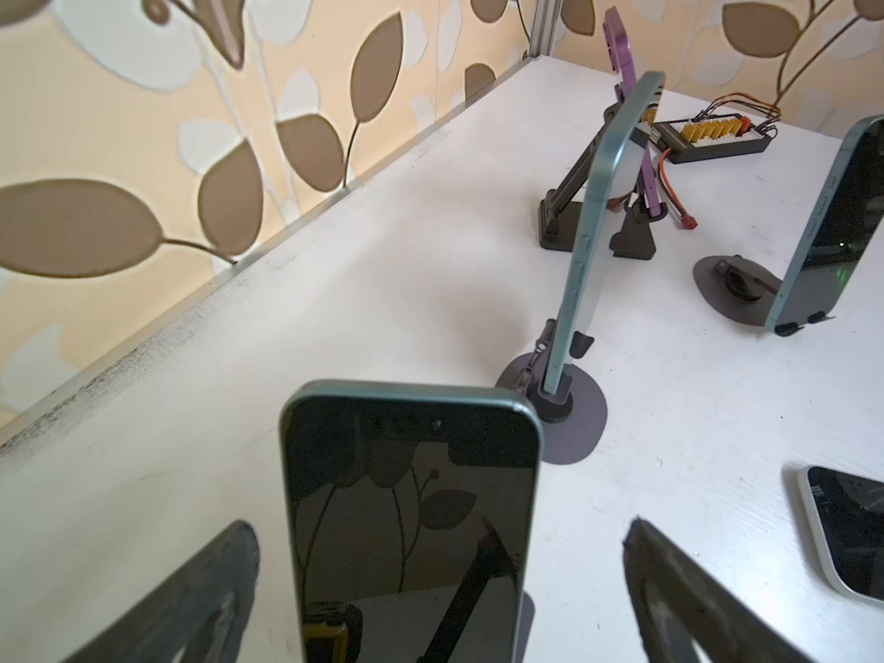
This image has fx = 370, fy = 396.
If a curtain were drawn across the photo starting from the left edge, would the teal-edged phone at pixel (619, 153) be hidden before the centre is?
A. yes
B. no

B

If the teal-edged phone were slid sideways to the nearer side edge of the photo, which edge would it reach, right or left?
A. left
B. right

B

